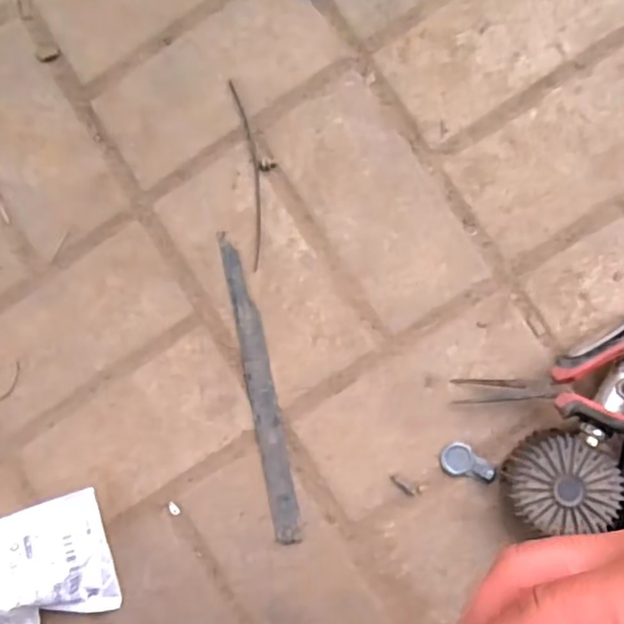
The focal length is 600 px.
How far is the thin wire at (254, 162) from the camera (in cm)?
45.8
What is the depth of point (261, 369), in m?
0.453
